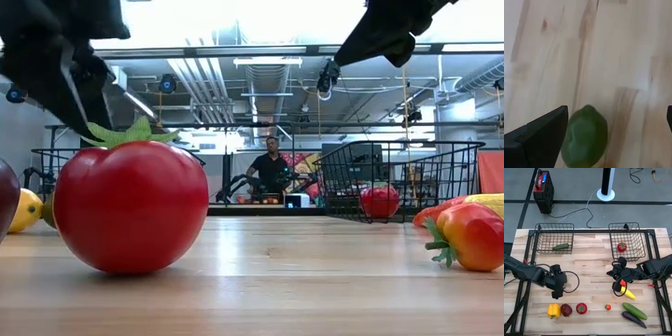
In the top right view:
Input: In order to align with the green lime at (585, 137), should the arm translate left or right?
Output: left
Input: Looking through the gripper camera, what's the vertical distance between the gripper's aim line and the green lime at (585, 137)? Use inches.
Output: down by 2.2 inches
Input: Along the approach vector, what's the offset from the TCP to the green lime at (585, 137)? Use inches.
Output: 1.6 inches
